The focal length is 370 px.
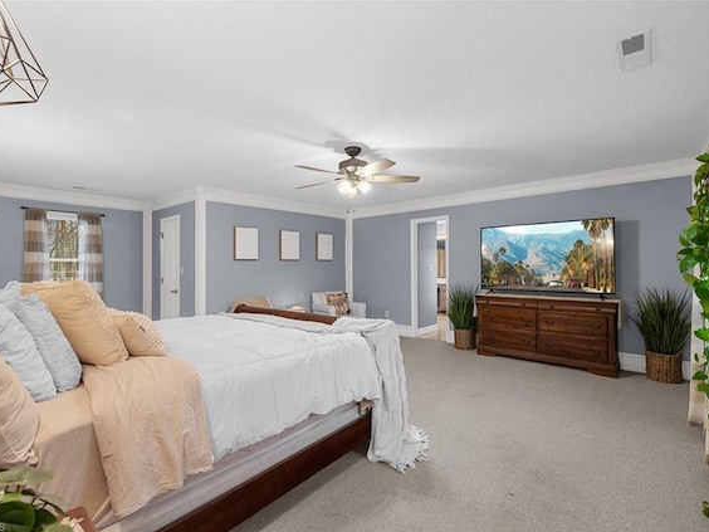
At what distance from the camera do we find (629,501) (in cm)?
205

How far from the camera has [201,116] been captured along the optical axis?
2836 mm

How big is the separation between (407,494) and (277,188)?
14.1 feet

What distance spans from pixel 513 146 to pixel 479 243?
230cm

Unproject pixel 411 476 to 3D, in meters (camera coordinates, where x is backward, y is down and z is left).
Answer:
(-2.29, 1.31, -0.36)

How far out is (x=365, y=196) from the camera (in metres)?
5.99

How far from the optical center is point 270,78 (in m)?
2.27

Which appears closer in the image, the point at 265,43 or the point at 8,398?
the point at 8,398

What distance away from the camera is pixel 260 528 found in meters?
1.85

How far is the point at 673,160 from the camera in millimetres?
4097

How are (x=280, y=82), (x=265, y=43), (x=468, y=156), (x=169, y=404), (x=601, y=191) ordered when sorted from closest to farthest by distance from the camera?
1. (x=169, y=404)
2. (x=265, y=43)
3. (x=280, y=82)
4. (x=468, y=156)
5. (x=601, y=191)

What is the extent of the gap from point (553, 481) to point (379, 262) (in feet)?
16.4

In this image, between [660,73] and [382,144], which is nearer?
[660,73]

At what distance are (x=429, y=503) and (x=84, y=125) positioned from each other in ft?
12.1

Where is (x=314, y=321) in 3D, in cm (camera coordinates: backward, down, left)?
(-296, 44, 32)

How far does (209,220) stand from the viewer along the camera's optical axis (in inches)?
211

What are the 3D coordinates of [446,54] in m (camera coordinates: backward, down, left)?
(-2.03, -1.16, -0.51)

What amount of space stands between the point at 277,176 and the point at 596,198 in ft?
13.3

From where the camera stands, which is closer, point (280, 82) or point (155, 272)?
point (280, 82)

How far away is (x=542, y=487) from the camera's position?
2172 millimetres

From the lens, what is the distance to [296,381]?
6.60 ft

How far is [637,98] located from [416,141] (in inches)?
63.7

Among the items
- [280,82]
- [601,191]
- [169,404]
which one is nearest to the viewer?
[169,404]
